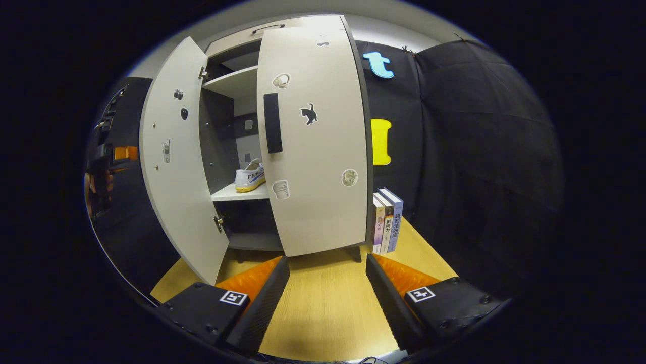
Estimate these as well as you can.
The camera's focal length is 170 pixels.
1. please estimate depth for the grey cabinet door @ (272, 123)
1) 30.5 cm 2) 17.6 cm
1
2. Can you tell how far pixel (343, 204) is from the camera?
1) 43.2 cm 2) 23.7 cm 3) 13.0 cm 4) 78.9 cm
1
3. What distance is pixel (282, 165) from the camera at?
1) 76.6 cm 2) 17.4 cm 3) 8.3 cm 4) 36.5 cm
4
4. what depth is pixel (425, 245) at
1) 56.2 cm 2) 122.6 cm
1
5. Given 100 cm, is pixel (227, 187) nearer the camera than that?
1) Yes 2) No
1
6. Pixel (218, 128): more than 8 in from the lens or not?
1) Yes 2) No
1
